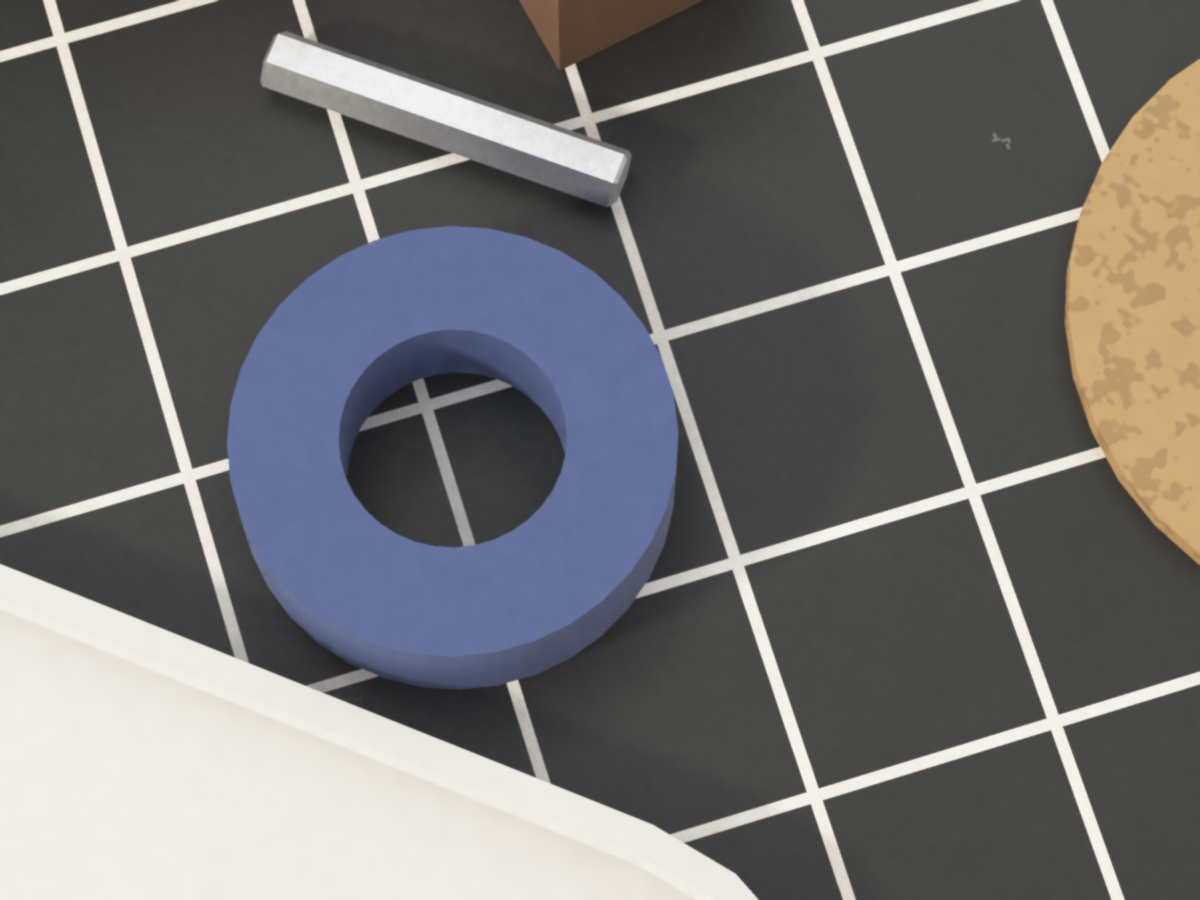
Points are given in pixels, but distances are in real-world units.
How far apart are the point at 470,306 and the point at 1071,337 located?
0.088 meters

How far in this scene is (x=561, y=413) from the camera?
0.533m

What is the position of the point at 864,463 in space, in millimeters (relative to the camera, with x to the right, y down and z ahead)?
(38, 2, 546)

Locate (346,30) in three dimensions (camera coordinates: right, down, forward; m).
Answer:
(-0.038, -0.063, 0.566)

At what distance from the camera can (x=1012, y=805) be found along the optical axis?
531 mm

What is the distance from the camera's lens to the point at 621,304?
0.533 meters

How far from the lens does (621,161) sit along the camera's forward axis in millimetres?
551

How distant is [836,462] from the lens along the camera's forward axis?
54.6cm

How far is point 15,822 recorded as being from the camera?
527mm

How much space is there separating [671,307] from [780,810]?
0.077m

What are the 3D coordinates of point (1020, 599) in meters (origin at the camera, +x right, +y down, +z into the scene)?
(0.060, 0.021, 0.540)

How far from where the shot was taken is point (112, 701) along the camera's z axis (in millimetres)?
532

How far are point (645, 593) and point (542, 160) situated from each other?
0.066m

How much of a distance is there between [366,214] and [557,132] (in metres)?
0.031

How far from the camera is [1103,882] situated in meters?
0.528

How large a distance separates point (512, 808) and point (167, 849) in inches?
1.92

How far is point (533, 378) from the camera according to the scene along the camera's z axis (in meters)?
0.539

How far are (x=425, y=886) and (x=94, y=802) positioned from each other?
4.8 centimetres
